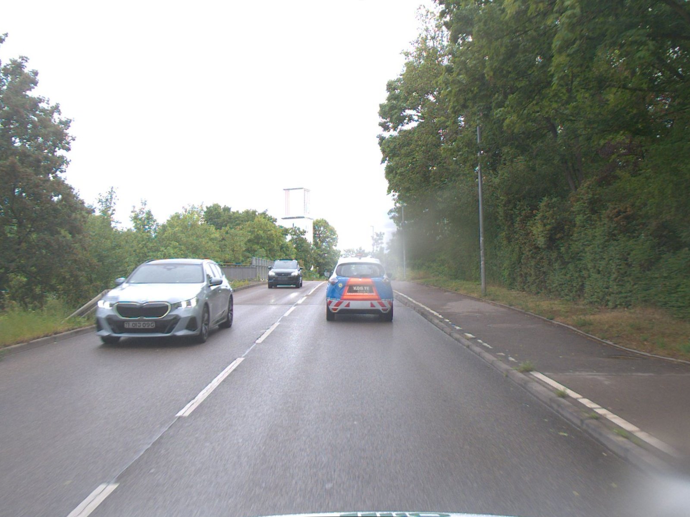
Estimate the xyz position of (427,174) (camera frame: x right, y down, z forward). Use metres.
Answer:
(4.45, -4.35, 37.59)

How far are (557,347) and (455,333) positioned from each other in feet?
9.57

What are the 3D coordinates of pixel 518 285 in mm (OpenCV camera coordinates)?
(6489, 974, 25905)

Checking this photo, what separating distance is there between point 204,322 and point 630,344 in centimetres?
759

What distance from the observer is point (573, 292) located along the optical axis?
19.4 meters

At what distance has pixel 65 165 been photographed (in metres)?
17.4

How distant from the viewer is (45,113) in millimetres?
17001

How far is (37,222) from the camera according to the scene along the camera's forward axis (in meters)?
16.8

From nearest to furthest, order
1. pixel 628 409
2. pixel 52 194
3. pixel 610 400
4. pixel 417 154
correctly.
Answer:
pixel 628 409 → pixel 610 400 → pixel 52 194 → pixel 417 154

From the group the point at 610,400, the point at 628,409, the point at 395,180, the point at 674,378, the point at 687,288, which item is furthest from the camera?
the point at 395,180

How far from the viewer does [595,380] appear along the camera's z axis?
8.38m

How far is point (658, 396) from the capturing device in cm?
724

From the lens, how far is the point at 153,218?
69827 mm

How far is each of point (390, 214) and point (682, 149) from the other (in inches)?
2097

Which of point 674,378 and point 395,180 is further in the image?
point 395,180

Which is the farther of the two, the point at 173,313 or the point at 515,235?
the point at 515,235

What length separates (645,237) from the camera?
15.0 m

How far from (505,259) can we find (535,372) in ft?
63.7

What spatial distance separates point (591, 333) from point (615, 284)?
12.4 feet

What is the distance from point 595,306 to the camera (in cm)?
1634

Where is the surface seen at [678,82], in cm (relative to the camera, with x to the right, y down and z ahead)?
(789, -398, 1630)

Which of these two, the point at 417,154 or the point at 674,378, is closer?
the point at 674,378

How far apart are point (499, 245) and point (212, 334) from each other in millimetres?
18135
